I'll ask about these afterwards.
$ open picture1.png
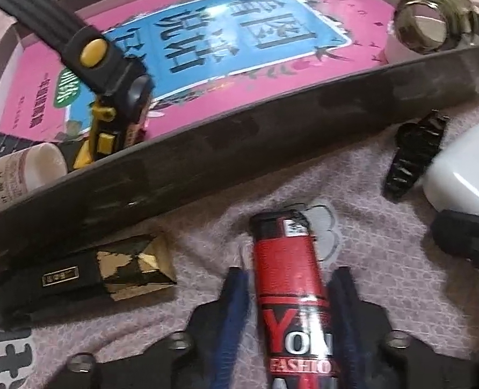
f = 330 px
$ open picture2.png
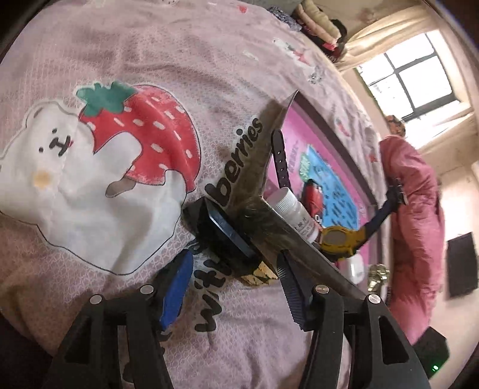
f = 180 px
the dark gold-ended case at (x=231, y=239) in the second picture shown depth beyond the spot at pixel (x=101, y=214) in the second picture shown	31 mm
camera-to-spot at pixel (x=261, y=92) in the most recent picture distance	210 mm
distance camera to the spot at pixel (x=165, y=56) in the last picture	129 mm
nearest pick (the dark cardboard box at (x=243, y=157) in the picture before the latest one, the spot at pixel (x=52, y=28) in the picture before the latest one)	the spot at pixel (x=52, y=28) in the picture before the latest one
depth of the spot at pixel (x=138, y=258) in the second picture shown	84 mm
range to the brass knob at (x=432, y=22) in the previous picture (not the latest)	122 mm
